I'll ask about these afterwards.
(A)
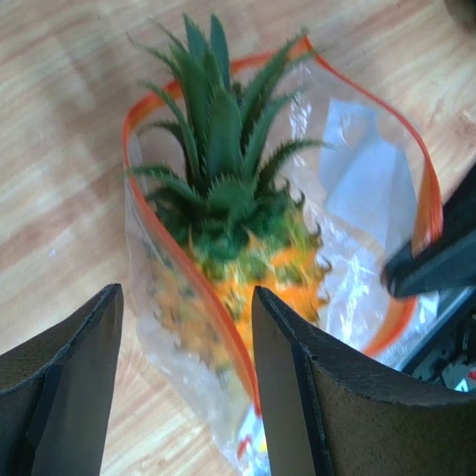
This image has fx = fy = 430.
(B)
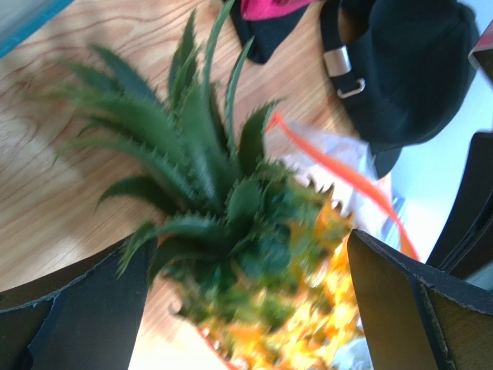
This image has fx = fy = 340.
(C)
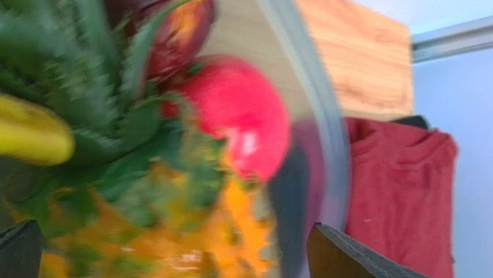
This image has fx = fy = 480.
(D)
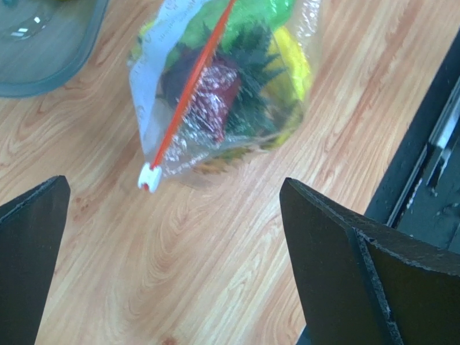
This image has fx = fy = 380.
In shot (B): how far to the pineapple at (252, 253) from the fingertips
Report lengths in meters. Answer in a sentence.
The straight-line distance between the gripper tips and the pineapple at (252, 253) is 0.020 metres.
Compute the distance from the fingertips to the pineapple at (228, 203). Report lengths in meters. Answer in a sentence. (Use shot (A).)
From the fingertips, the distance to the pineapple at (228, 203) comes to 0.066 metres.
